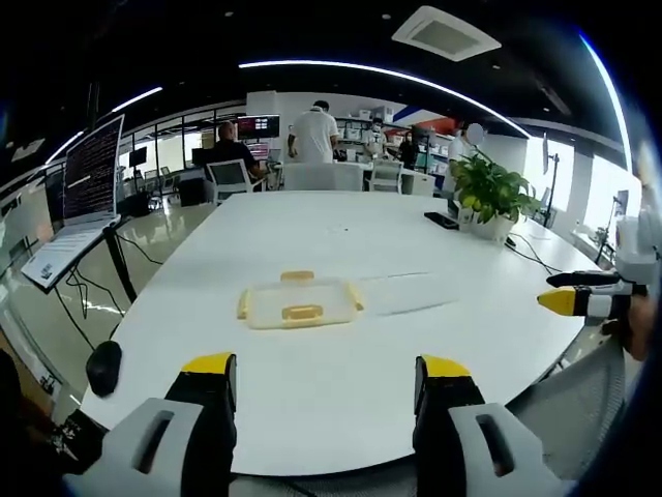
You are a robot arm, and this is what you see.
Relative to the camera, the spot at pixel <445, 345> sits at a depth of 27.7 centimeters.
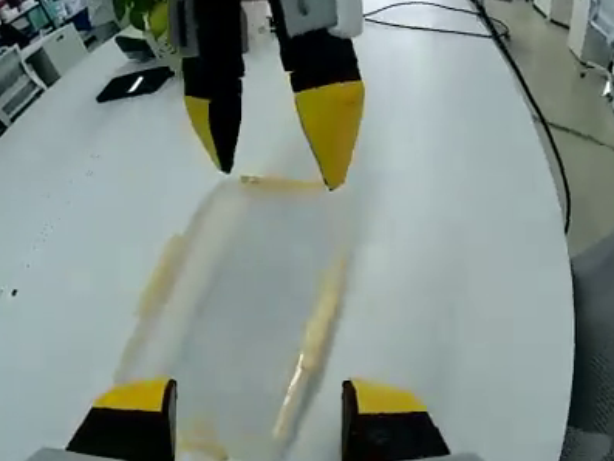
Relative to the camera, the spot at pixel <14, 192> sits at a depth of 39.9 centimeters.
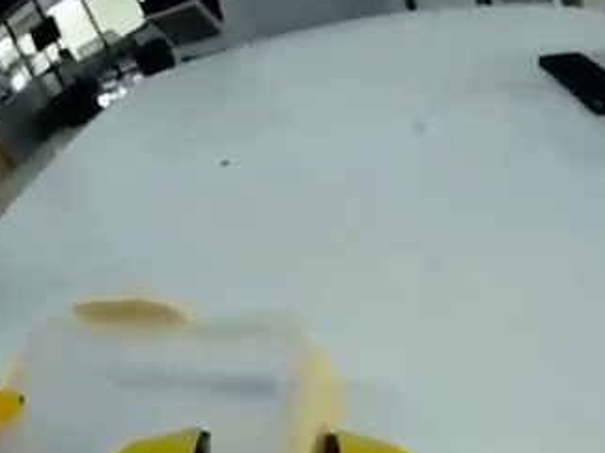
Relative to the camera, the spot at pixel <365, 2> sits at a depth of 81.2 centimeters.
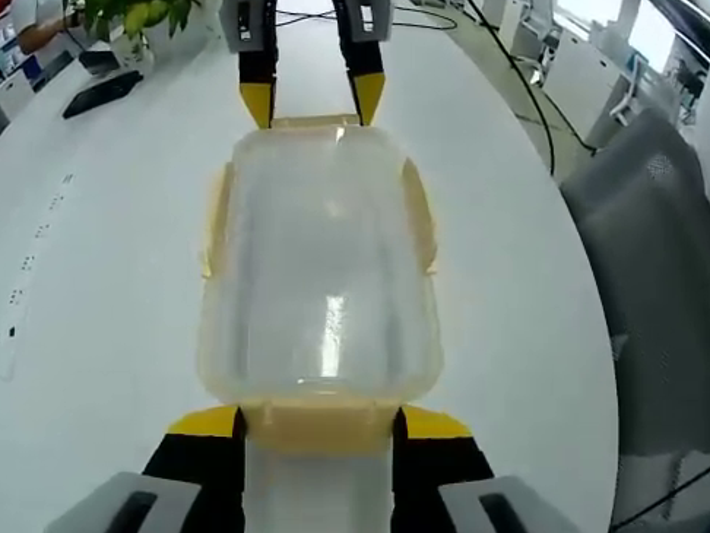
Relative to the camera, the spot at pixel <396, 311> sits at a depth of 19.2 centimeters.
